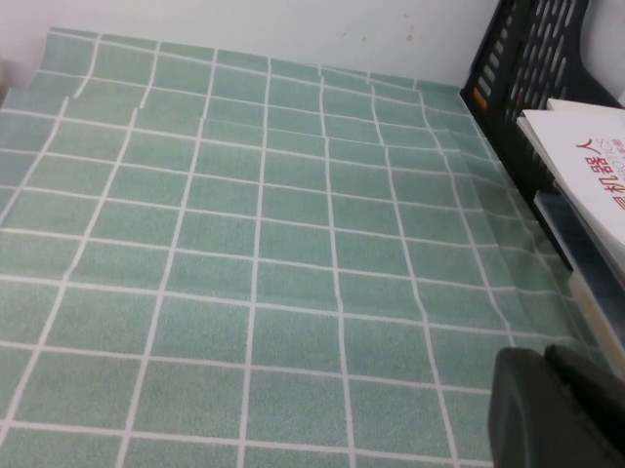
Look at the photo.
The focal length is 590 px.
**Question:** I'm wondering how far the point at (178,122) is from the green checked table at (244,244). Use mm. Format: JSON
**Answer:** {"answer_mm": 156}

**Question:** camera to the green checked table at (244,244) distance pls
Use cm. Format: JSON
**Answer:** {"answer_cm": 38.1}

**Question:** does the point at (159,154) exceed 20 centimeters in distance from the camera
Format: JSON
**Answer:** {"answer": true}

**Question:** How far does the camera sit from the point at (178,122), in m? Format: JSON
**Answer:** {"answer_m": 0.483}

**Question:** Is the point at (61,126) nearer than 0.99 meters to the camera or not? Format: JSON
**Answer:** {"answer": true}

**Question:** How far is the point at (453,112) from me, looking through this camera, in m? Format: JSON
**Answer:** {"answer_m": 0.592}

